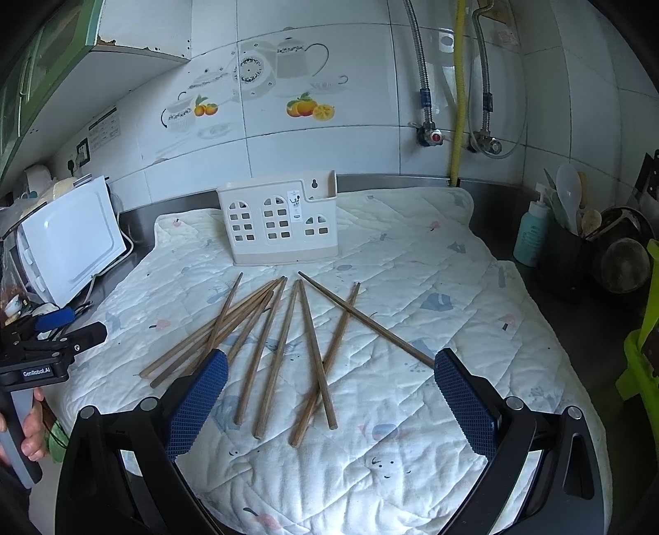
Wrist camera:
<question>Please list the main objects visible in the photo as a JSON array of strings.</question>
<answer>["chopsticks", "white plastic basket", "quilted mat", "pump bottle", "yellow pipe", "flexible metal hoses", "kitchen utensils", "wall tiles", "green-framed cabinet", "gripper jaws", "hand"]</answer>
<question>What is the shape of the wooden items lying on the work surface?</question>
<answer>They are long, thin and straight, like rods.</answer>
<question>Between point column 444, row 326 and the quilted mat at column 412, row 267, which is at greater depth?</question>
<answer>the quilted mat at column 412, row 267</answer>
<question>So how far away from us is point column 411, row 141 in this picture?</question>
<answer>46.1 cm</answer>
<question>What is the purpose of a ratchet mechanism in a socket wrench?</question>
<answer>It allows the handle to swing back without turning the fastener, so the tool need not be repositioned after each stroke.</answer>
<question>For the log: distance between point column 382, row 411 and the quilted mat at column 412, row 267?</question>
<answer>25.0 cm</answer>
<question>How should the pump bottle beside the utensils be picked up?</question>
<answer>Grip its body upright, avoiding the pump.</answer>
